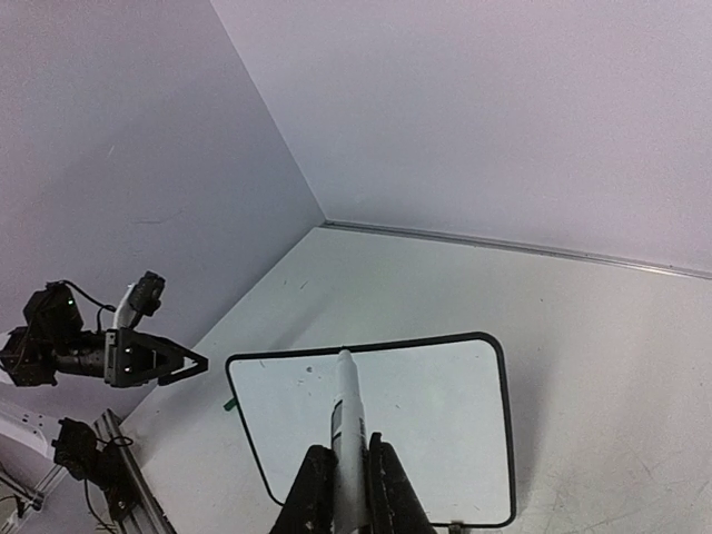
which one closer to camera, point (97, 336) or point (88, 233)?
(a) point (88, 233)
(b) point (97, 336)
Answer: (b)
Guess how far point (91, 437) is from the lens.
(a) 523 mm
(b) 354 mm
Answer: (a)
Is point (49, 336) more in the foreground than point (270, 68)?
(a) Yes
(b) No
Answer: (a)
